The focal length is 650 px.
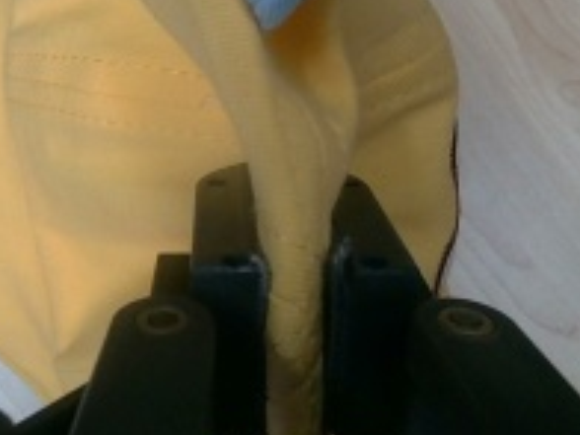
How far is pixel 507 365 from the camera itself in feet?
0.222

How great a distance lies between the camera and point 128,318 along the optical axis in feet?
0.235

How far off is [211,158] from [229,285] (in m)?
0.051

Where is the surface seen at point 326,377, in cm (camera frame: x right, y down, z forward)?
(0.4, 2.0, 8.4)

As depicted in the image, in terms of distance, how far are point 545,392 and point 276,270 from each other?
0.114 ft

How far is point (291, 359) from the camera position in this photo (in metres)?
0.087

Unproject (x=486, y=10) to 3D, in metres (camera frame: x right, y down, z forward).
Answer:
(0.078, -0.084, 0.267)

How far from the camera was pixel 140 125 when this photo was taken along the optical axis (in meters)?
0.130

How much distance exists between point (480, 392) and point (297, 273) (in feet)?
0.097

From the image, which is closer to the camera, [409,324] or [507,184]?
[409,324]

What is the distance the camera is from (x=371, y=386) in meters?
0.083

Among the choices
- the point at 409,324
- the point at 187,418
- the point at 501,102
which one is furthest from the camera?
the point at 501,102

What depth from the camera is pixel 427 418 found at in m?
0.073

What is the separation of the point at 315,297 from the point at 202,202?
0.022m

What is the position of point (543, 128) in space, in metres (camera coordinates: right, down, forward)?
(0.101, -0.036, 0.273)

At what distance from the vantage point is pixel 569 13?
0.273m

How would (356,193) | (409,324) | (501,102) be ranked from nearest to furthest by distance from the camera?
(409,324), (356,193), (501,102)

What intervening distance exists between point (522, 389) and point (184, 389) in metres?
0.032

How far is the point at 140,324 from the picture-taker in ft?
0.233

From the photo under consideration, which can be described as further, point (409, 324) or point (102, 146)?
point (102, 146)

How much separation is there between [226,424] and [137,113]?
0.233 ft

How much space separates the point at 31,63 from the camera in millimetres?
145

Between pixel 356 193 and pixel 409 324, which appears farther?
pixel 356 193
